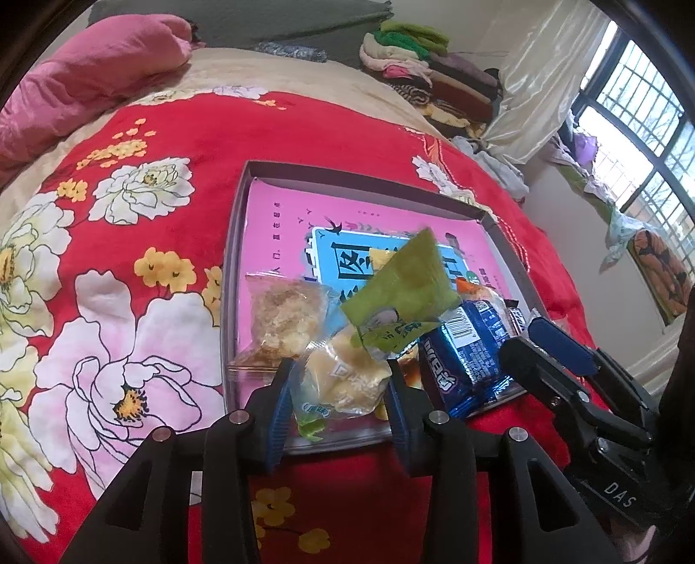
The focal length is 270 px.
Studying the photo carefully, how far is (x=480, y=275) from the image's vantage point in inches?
10.55

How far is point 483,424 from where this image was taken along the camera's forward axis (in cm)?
16.6

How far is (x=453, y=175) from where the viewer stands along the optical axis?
0.448 m

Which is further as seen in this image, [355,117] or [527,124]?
[527,124]

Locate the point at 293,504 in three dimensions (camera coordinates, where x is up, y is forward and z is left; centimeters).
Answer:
(-10.5, 10.4, 2.4)

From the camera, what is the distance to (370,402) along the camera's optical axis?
9.1 centimetres

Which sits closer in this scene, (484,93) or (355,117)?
(355,117)

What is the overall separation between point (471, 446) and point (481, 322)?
0.108 metres

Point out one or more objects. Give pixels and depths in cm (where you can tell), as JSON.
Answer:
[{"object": "blue pack", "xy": [464, 351], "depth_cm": 14.1}, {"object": "red flowered blanket", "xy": [130, 260], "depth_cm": 13.2}, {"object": "green-topped pastry pack", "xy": [347, 381], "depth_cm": 9.0}, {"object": "shallow grey tray", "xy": [236, 277]}]

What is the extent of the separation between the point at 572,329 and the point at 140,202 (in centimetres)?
55.2

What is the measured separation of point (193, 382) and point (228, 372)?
0.033m

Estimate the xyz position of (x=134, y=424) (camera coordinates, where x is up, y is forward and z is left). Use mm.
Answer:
(-65, 93, 105)

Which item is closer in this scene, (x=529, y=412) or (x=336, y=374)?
(x=336, y=374)

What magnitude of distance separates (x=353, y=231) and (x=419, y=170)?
23.4 centimetres

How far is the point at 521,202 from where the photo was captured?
51.08 inches

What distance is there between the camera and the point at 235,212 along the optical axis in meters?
0.170

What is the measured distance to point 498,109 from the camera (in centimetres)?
122.8

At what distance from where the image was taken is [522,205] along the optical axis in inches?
56.02
